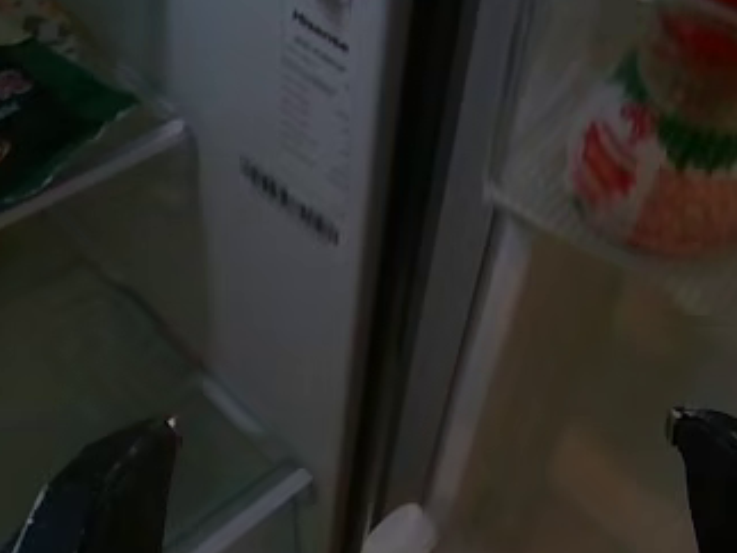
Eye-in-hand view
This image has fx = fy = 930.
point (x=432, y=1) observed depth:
31.5 cm
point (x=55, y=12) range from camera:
48.4 cm
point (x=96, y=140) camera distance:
42.7 cm
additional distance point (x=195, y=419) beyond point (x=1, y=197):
23.2 cm
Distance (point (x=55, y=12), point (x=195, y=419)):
28.5 cm
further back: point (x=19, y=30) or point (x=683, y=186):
point (x=19, y=30)
